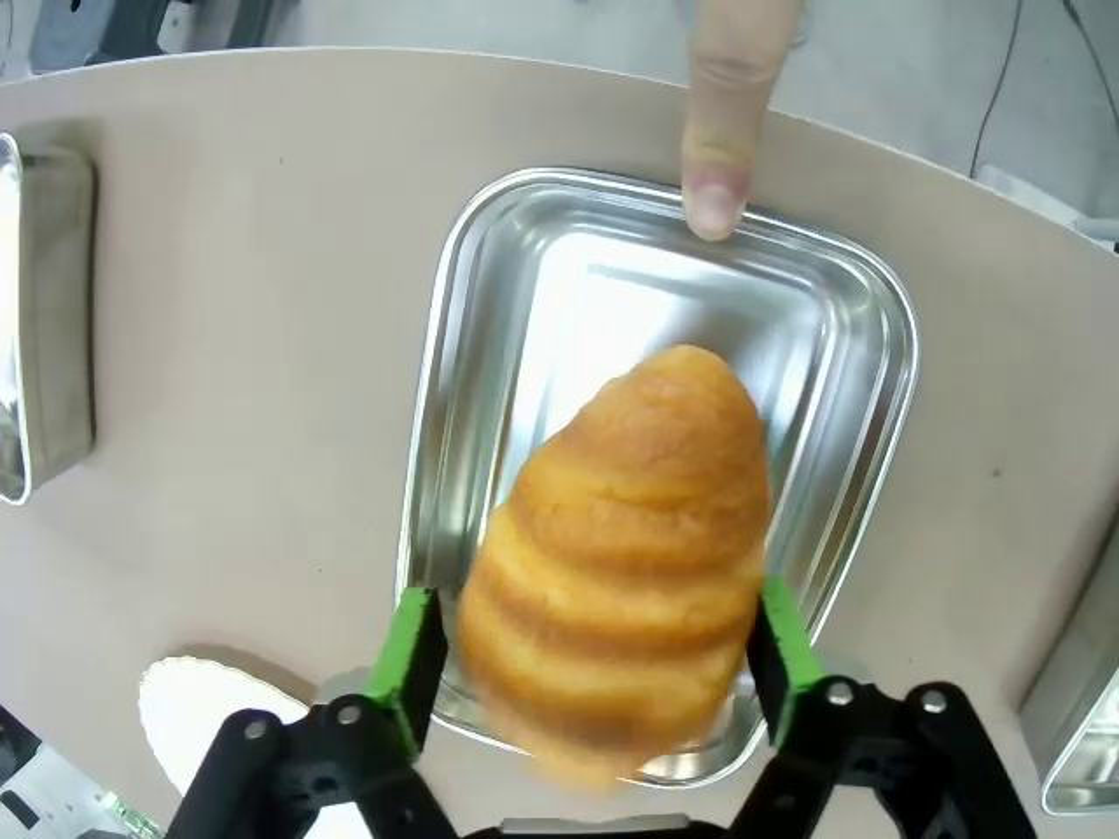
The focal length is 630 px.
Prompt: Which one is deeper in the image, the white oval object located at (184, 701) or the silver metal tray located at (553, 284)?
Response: the white oval object

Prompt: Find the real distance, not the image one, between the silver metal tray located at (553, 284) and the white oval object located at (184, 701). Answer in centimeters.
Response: 32.7 cm

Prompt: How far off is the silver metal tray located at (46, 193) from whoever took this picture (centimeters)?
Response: 20.0 cm

